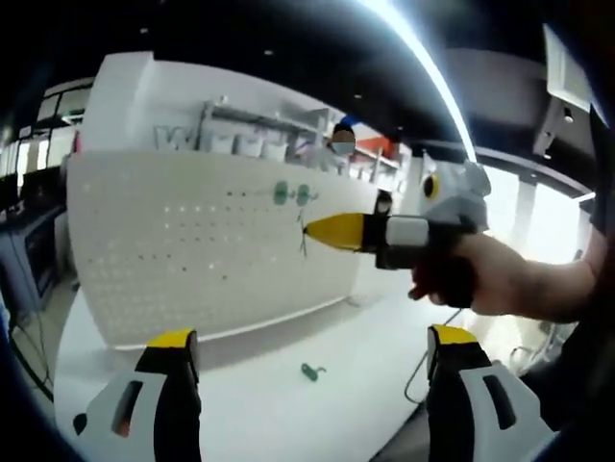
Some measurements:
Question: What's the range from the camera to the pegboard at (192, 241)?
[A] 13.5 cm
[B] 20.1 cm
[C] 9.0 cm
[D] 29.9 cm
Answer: D

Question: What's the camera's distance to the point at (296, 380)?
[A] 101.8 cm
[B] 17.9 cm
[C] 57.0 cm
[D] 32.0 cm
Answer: D

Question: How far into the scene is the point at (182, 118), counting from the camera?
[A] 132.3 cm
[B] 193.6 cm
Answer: B

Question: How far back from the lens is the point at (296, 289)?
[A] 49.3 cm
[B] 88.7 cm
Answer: A

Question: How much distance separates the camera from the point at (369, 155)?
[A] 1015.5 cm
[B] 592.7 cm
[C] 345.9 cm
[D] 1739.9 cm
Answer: C

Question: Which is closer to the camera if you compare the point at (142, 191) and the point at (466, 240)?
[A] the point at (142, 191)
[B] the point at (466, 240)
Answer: B

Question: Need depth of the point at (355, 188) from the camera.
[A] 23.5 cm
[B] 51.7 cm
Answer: B

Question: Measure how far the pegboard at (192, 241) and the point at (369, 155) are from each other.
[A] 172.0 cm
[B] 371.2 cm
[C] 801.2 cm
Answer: B

